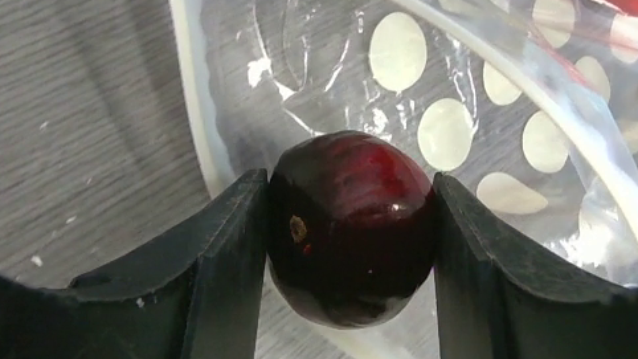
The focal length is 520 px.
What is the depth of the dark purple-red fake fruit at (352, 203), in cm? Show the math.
True size ~ 5.0 cm
Endpoints: (352, 131), (352, 327)
Size in the image = 327 - 131 = 196 px
Distance from the camera = focal length * true size / size in the image = 520 * 5.0 / 196 = 13.3 cm
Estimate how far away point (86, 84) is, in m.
0.145
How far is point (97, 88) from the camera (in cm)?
14.6
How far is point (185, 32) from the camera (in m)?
0.155
